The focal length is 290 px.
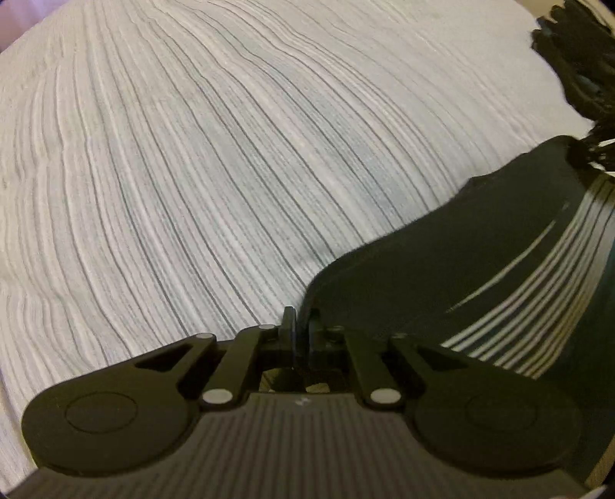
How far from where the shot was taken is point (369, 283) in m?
0.154

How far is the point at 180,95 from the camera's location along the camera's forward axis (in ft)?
0.666

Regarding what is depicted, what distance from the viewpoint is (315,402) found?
62 mm

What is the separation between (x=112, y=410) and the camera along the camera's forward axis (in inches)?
1.90

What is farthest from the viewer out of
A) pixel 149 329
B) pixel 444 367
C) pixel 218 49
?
pixel 218 49

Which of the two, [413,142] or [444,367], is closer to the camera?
[444,367]

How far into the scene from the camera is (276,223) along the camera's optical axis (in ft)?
0.554

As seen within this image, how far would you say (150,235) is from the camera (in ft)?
0.532

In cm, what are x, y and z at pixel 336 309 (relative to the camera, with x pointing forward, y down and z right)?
(15.0, 3.0, 1.6)

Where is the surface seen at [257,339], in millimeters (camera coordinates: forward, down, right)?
(95, 30, -17)

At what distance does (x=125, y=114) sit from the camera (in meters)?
0.196

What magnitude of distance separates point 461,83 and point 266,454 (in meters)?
0.340

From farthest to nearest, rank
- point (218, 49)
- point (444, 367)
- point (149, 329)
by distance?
point (218, 49), point (149, 329), point (444, 367)

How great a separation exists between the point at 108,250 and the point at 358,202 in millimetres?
167

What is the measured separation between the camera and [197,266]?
0.158 metres

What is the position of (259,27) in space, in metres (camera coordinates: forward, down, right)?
(0.245, -0.252, -0.052)

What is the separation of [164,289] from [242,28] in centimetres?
28.9

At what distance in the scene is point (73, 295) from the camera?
0.146m

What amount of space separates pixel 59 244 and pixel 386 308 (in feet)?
0.759

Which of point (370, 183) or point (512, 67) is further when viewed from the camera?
point (512, 67)

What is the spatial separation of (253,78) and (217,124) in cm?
6.1

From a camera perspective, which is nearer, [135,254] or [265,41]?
[135,254]

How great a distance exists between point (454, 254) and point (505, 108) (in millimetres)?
220
